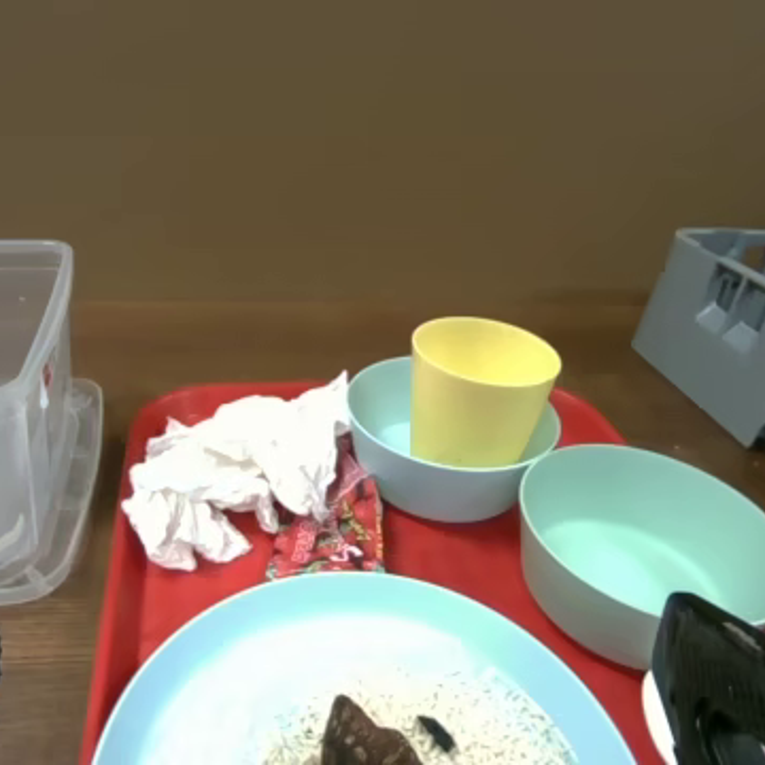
A gripper heading camera-left to come level with the cup halts here. Which error is this, overshot or stopped short?
1) stopped short 2) overshot
-> 2)
From the middle of the image, which direction, left or right, should a sideways sweep go so that it reaches the border having never met the cup?
1) right 2) left
-> 2)
